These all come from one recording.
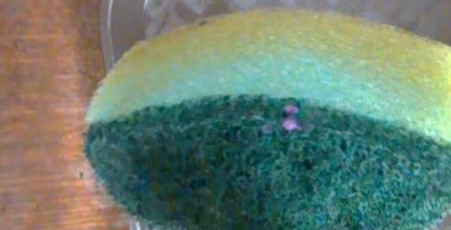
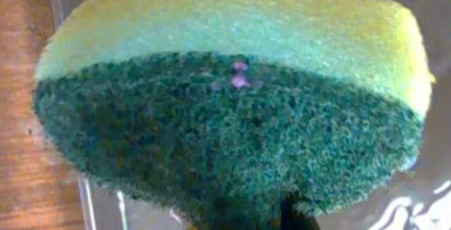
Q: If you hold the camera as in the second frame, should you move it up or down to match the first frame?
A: up
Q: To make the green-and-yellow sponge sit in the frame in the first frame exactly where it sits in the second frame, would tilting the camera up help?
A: no
